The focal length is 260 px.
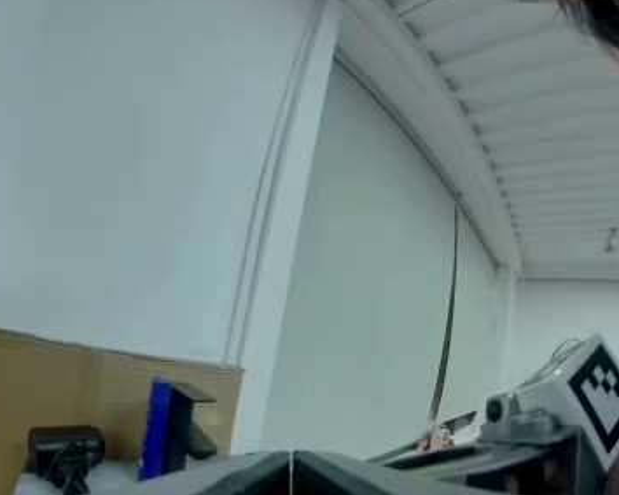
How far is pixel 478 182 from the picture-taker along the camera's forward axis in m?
2.174

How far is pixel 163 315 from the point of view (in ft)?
1.522

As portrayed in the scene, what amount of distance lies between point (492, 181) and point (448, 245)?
0.882 meters

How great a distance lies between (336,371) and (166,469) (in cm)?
78.6

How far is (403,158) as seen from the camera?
163.3 centimetres

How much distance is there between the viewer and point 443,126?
1.777m

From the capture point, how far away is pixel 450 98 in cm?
169.0

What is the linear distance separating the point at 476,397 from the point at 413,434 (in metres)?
1.680

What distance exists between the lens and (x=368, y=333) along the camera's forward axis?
3.758 feet

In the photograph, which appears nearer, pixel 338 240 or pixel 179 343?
pixel 179 343

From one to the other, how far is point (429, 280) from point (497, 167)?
4.811 ft

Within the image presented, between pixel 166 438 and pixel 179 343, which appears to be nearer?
pixel 166 438

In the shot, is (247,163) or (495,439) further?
(247,163)

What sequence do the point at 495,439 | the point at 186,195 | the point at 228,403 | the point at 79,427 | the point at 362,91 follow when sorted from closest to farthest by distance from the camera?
1. the point at 495,439
2. the point at 79,427
3. the point at 228,403
4. the point at 186,195
5. the point at 362,91

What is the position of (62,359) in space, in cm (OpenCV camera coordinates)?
(-41.8, 15.9, 30.8)

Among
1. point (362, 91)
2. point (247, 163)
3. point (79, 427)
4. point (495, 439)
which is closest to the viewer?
point (495, 439)

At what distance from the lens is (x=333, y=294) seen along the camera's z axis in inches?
40.35

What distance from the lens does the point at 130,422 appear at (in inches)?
13.46

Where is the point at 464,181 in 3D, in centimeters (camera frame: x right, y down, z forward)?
(129.7, -61.4, 216.5)

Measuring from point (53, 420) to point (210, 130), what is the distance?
689 mm

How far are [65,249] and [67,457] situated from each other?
347 mm

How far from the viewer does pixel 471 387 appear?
226.6 cm

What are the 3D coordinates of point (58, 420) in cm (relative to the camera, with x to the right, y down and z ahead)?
(-42.9, 26.0, 26.6)
